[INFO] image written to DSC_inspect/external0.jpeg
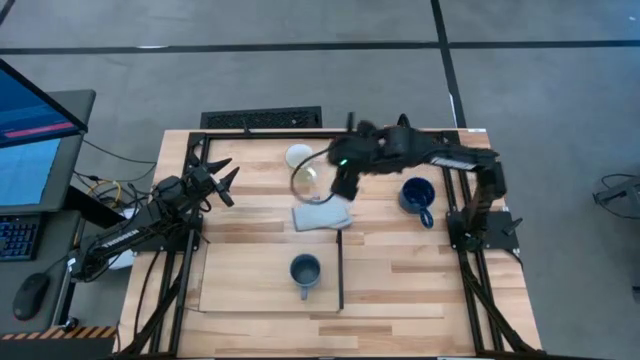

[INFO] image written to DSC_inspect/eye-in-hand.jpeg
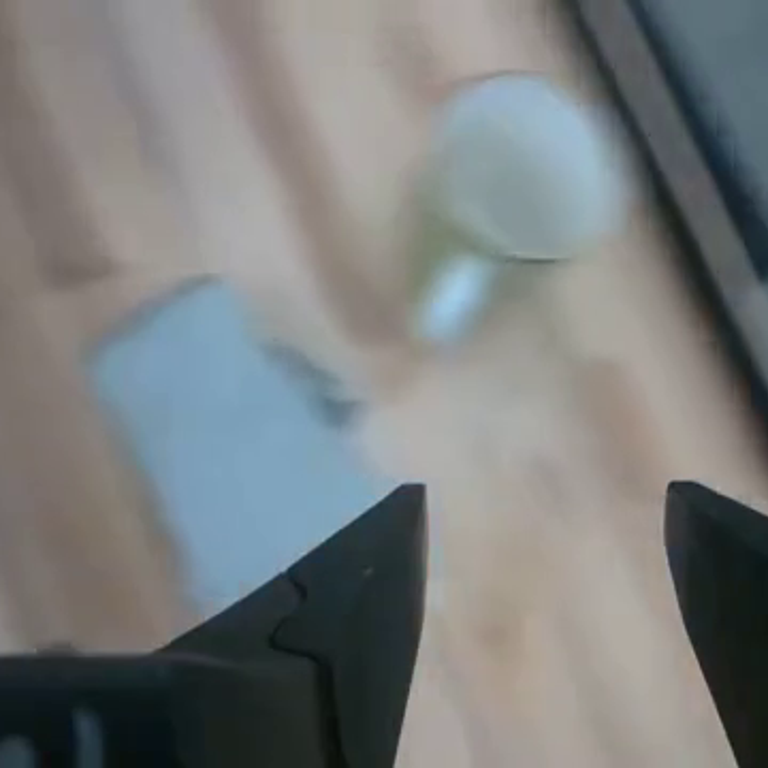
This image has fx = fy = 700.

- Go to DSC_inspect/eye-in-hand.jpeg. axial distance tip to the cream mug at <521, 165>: 0.237 m
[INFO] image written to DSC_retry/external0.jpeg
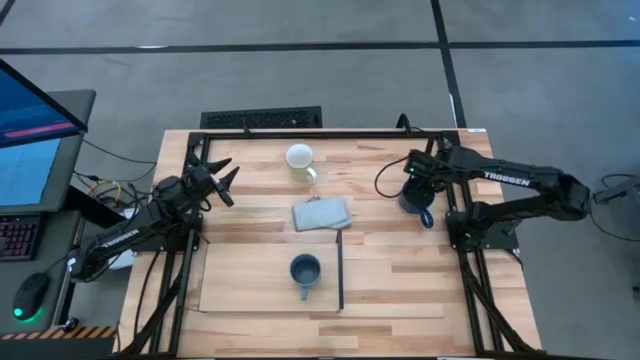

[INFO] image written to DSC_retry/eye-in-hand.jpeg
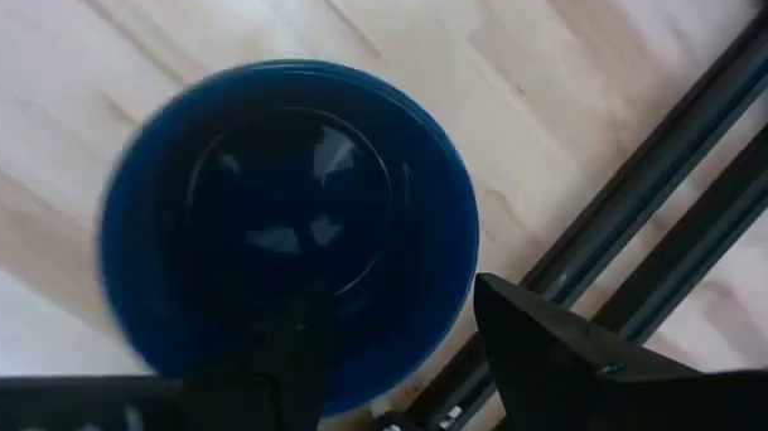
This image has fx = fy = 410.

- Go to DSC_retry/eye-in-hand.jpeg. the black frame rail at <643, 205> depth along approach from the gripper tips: 0.105 m
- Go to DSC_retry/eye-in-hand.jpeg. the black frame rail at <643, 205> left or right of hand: right
